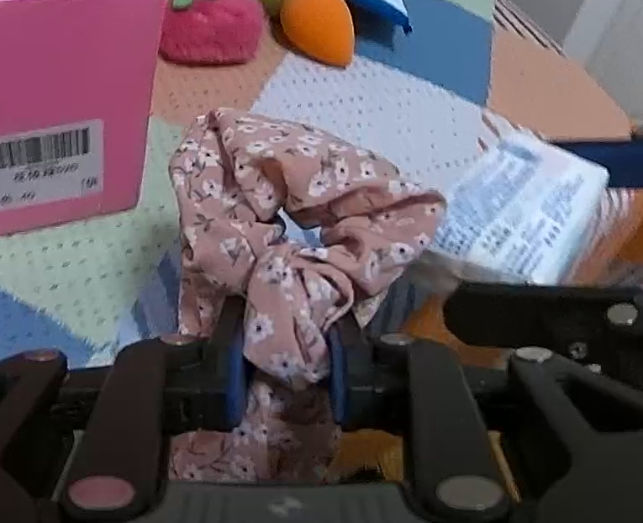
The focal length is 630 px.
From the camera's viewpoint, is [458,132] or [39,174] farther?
[458,132]

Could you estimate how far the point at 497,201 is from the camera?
190mm

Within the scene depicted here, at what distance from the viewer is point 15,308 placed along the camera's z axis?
0.710 feet

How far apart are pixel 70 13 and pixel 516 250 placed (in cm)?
14.9

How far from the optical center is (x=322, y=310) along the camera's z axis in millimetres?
130

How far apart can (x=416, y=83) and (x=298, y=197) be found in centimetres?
24.8

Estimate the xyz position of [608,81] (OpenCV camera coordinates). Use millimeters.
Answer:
(569, -332, 1106)

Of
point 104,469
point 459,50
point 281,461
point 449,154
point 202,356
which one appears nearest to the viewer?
point 104,469

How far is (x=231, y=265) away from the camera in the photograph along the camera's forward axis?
0.462 feet

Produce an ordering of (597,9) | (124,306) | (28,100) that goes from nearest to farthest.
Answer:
(28,100)
(124,306)
(597,9)

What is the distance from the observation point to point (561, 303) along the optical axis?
0.507 feet

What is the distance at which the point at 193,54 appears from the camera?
0.318 metres

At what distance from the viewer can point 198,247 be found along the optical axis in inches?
5.66

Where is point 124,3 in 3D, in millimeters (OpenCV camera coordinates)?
(-60, -78, 173)

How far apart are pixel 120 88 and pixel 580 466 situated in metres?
0.185

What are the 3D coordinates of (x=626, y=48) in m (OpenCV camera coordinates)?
(0.585, -0.380, 1.038)

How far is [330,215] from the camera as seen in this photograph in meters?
0.151

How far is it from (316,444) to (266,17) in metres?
0.298

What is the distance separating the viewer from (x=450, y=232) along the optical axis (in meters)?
0.178

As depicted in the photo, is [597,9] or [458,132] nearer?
[458,132]

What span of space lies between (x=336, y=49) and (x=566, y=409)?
0.307m

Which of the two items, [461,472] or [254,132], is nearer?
[461,472]

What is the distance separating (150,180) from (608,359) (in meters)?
0.205
